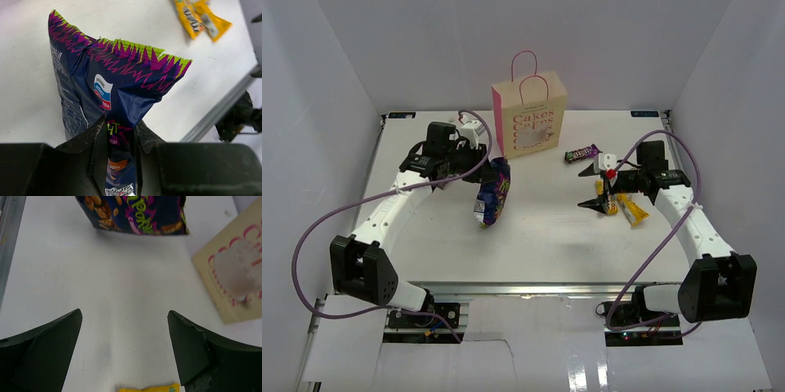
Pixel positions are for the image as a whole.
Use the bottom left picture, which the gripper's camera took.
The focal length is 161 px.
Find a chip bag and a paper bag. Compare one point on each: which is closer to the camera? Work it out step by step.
Chip bag: at (135, 214), depth ≈ 28.9 cm
Paper bag: at (233, 277), depth ≈ 35.2 cm
Depths: 28.9 < 35.2
Closer: chip bag
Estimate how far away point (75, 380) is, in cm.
29.0
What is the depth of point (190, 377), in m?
0.096
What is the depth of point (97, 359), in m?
0.309
